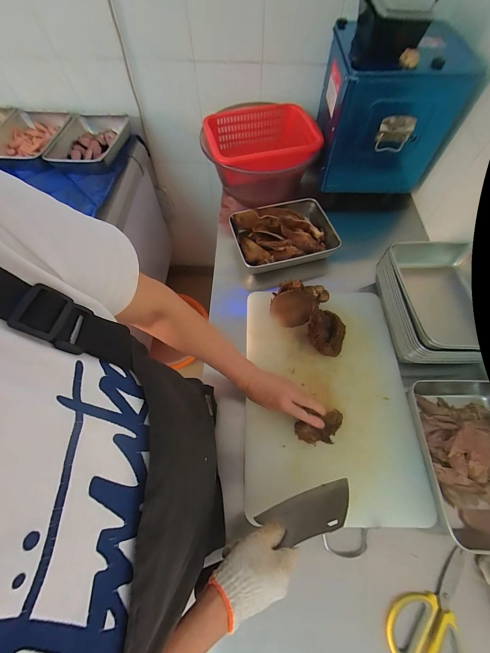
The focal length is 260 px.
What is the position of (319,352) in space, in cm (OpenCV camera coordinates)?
(15.8, 5.4, 54.6)

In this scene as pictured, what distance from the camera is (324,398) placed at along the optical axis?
0.509 m

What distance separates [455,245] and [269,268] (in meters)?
0.412

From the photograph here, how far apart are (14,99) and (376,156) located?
45.49 inches

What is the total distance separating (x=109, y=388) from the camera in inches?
6.23

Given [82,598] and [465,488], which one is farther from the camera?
[465,488]

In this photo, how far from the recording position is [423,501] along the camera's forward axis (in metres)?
0.431

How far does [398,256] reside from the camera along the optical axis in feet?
1.931

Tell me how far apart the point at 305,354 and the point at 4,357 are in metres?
0.496

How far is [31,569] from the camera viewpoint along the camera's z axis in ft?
0.362

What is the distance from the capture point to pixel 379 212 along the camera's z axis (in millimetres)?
815

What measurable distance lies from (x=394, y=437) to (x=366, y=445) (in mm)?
57

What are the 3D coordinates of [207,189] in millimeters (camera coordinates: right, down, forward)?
(-160, -594, 1115)

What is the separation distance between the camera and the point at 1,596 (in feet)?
0.336

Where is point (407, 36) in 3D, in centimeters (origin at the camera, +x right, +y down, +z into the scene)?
(32.6, -58.2, 50.8)

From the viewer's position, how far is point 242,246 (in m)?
0.681

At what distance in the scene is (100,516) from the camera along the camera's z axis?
0.134 meters

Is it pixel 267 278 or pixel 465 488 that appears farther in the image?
pixel 267 278

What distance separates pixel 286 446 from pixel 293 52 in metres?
1.107

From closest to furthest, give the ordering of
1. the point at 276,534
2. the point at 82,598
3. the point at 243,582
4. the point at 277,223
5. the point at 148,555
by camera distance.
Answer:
the point at 82,598, the point at 148,555, the point at 243,582, the point at 276,534, the point at 277,223

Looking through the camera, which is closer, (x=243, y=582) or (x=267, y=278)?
(x=243, y=582)

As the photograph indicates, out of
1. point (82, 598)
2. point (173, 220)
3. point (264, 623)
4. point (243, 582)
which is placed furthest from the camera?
point (173, 220)

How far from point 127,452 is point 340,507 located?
0.370 meters
